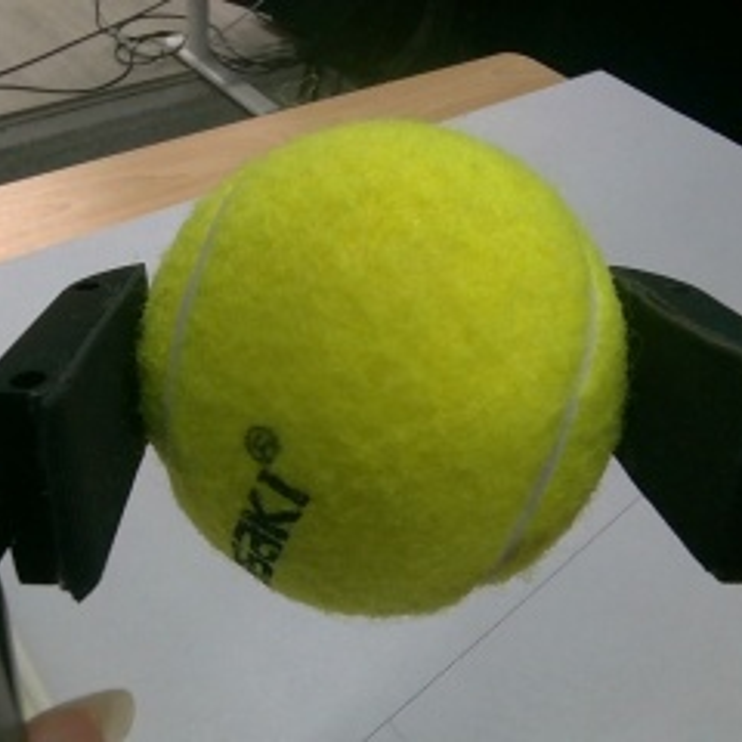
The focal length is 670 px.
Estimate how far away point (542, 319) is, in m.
0.07
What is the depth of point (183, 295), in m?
0.07
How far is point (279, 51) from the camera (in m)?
2.21
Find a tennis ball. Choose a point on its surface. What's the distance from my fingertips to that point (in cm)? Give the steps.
Where the fingertips would meet: at (360, 342), depth ≈ 10.8 cm
Tennis ball: at (381, 347), depth ≈ 6.1 cm
Ahead = object depth - fingertip depth = 6.1 - 10.8 = -4.7 cm
Right of the fingertips ≈ 0.0 cm
Down from the fingertips ≈ 0.3 cm
Total distance = √(ahead² + right² + down²) = √((-4.7)² + 0.0² + 0.3²) = 4.7 cm
